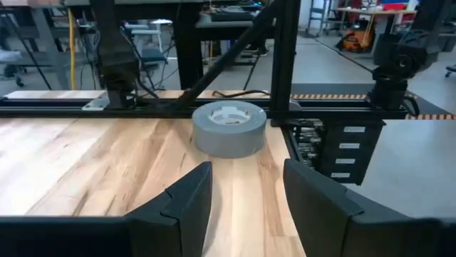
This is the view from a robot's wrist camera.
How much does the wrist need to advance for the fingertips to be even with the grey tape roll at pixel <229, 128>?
Around 27.6cm to go.
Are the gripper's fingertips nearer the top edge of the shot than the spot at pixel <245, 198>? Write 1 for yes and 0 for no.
1.
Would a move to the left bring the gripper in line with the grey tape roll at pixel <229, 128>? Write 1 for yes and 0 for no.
1
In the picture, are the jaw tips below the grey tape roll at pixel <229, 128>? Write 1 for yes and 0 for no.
1.
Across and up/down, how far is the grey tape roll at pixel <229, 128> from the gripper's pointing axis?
Move the gripper 1.1cm left and 7.7cm down.
